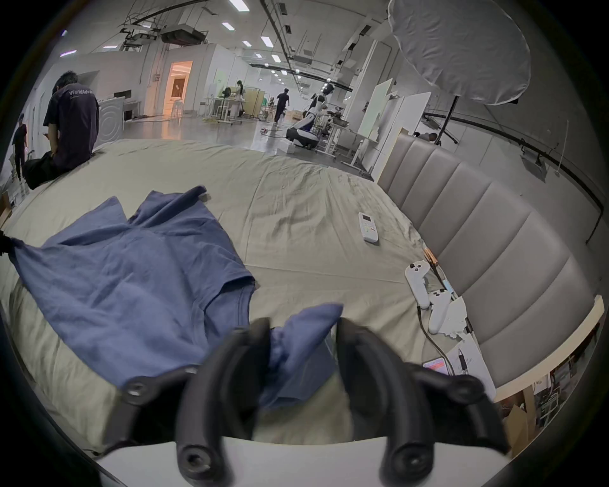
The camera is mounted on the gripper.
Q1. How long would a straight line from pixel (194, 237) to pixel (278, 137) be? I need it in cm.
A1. approx. 438.0 centimeters

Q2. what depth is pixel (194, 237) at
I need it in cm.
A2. approx. 30.3 centimeters

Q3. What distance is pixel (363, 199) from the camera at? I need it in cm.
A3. approx. 70.0 centimeters

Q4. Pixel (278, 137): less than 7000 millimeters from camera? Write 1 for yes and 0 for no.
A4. 1

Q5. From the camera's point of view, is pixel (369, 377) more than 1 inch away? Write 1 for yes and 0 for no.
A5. 1

